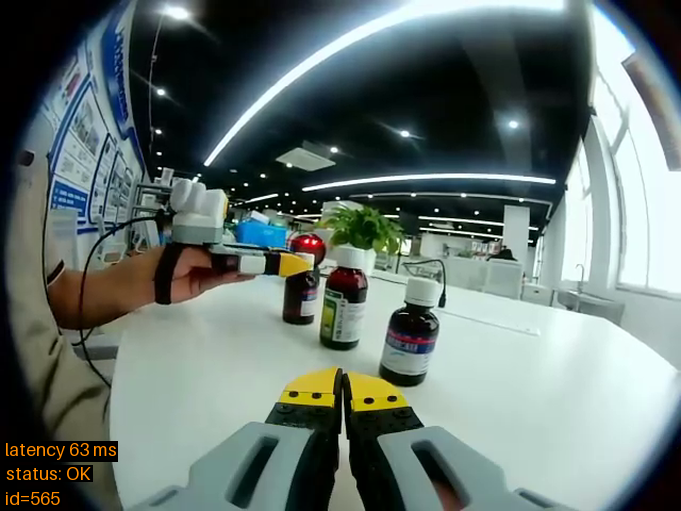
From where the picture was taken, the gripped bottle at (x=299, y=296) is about 305 mm away.
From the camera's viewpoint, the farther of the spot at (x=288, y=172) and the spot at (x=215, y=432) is the spot at (x=288, y=172).
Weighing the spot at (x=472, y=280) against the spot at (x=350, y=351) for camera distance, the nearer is the spot at (x=350, y=351).
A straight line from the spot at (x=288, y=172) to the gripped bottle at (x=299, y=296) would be 5282 mm long.
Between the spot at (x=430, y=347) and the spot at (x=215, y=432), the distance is 184 mm.
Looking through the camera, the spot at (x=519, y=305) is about 635 mm away.
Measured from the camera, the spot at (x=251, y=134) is 3404 mm away.
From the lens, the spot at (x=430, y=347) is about 182 mm away.
